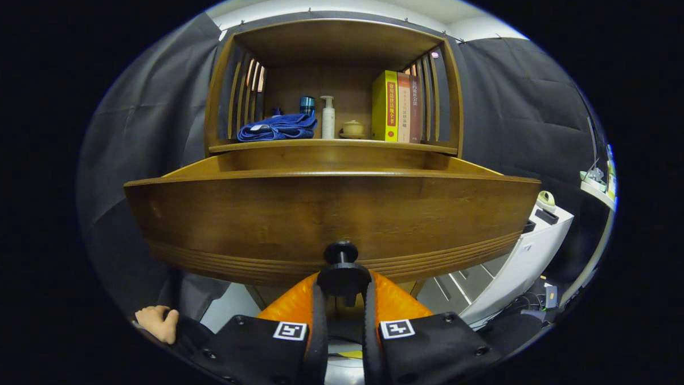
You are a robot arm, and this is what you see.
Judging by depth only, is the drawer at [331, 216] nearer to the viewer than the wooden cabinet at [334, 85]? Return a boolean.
True

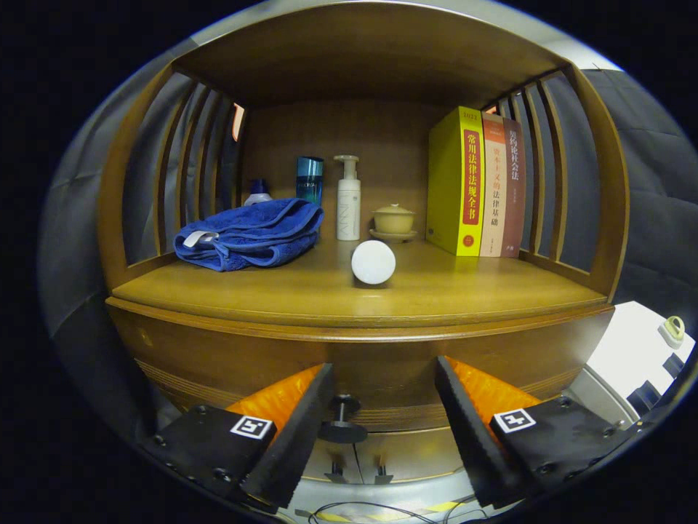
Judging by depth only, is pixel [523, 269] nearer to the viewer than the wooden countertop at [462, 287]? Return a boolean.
False

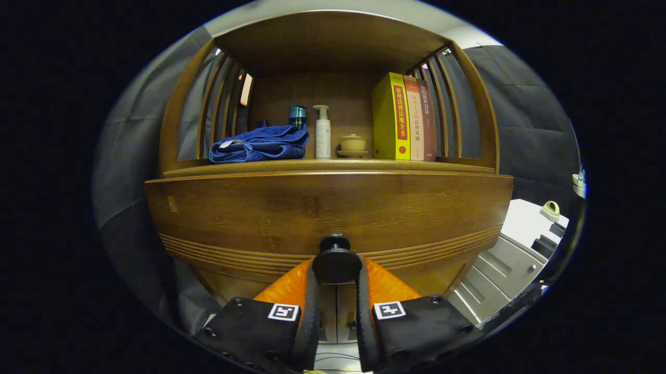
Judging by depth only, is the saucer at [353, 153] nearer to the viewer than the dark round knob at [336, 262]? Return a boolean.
False

